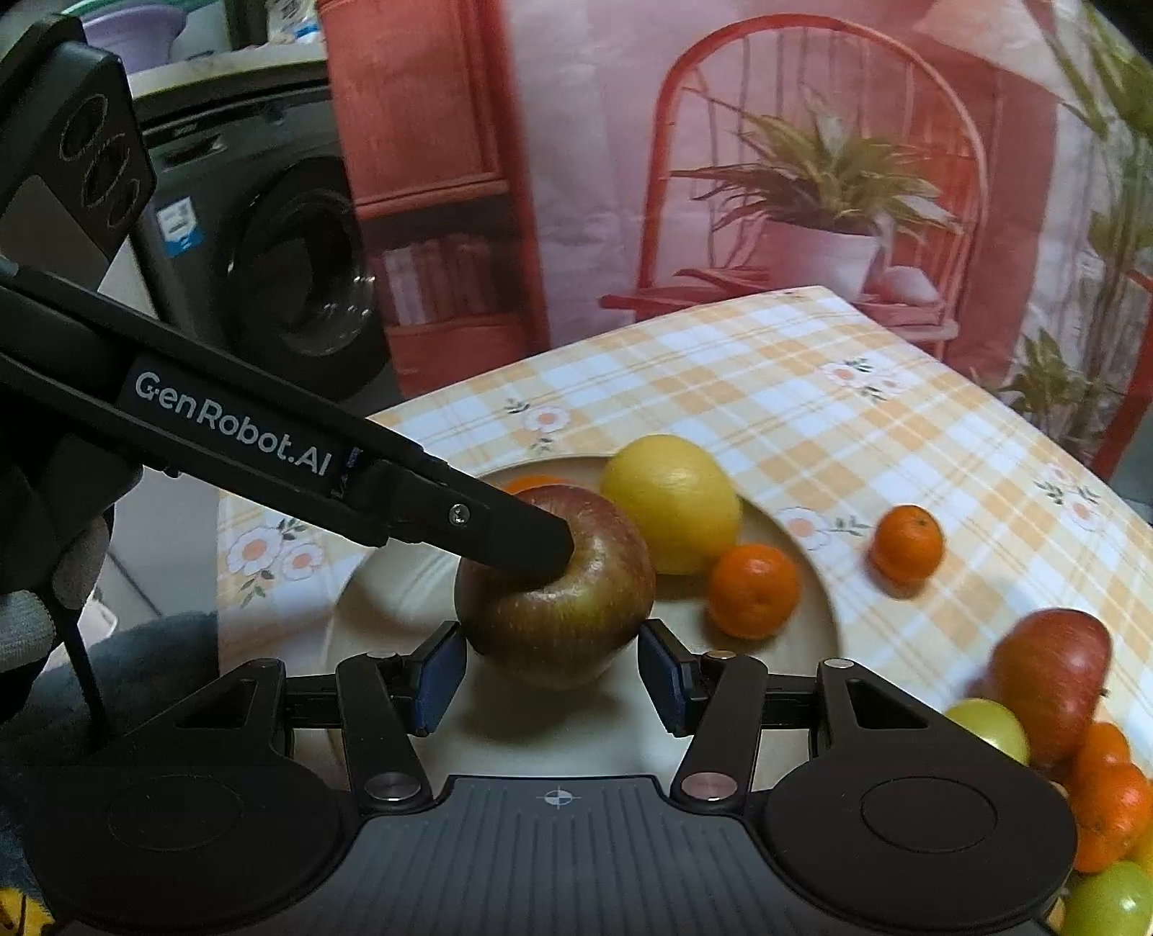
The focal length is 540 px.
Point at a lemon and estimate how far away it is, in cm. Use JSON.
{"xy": [666, 482], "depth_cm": 20.5}
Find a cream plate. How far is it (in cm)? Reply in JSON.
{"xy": [502, 726], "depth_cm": 18.6}
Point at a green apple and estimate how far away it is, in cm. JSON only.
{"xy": [982, 716], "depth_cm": 12.1}
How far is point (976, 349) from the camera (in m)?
0.525
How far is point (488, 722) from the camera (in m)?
0.187
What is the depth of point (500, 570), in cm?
13.0
